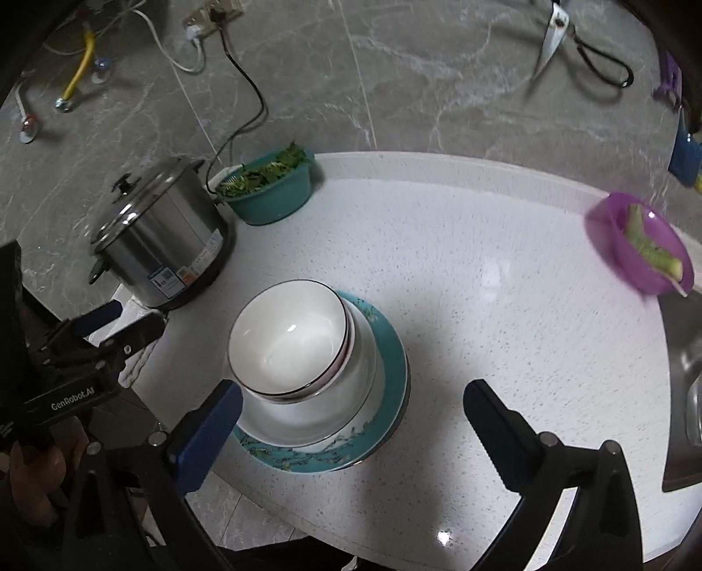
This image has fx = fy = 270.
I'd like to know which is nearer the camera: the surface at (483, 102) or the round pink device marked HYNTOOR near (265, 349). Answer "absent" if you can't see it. absent
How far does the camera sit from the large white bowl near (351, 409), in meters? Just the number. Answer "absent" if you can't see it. 0.211
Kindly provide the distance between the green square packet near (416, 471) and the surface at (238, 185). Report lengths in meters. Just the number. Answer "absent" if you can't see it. absent
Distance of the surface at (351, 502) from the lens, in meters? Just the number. 0.213
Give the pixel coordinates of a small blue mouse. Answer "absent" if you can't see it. absent
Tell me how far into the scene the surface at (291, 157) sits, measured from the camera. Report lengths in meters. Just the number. 0.479
